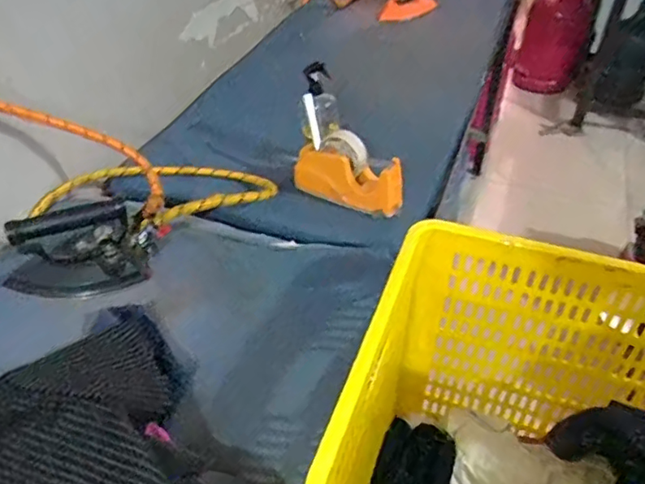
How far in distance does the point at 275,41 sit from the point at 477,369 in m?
1.228

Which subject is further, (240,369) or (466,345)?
(466,345)

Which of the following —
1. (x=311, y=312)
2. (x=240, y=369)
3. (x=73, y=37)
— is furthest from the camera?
(x=73, y=37)

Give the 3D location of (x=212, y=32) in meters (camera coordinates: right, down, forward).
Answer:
(-0.253, -0.480, 1.314)

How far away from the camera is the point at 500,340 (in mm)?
834

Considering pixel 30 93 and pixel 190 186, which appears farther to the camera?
pixel 30 93

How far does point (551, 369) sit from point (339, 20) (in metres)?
1.247

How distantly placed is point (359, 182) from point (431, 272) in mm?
256

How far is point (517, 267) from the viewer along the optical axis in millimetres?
745

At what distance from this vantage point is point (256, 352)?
724mm

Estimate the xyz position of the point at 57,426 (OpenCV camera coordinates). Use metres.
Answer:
(-0.277, 0.193, 0.598)

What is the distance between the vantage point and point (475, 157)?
2.344m

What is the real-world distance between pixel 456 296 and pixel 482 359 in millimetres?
119

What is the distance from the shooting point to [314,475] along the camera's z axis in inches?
19.35

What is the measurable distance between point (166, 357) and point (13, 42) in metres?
0.982

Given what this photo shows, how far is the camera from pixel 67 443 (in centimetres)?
58.1

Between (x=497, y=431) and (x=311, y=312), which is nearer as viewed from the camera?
(x=311, y=312)

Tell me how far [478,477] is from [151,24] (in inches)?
43.98

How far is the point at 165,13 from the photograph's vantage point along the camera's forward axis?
124.9cm

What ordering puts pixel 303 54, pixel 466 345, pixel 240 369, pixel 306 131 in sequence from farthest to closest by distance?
pixel 303 54 → pixel 306 131 → pixel 466 345 → pixel 240 369

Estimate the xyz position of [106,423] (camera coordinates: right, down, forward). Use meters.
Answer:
(-0.224, 0.188, 0.592)

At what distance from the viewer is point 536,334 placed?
810mm

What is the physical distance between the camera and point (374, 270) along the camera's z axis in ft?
2.647
